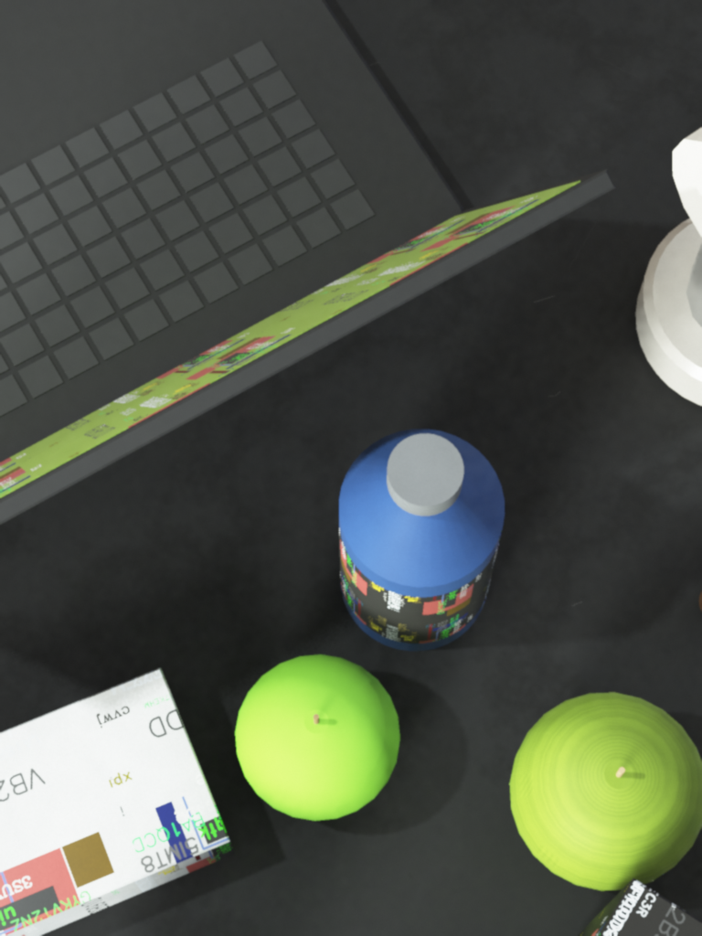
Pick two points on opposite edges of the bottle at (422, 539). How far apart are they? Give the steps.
Real size ≈ 6.6 cm
Edge pixels: (339, 539), (499, 539)
Size in pixels = 499 - 339 = 160 px
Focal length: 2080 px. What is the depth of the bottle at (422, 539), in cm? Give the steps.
Depth = focal length × real size / size in pixels = 2080 × 6.6 / 160 = 85.8 cm
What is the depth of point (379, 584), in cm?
86.3
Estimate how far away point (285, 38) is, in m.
1.04
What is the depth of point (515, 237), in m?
0.80
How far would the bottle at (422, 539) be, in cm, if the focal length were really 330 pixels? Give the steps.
Depth = focal length × real size / size in pixels = 330 × 6.6 / 160 = 13.6 cm
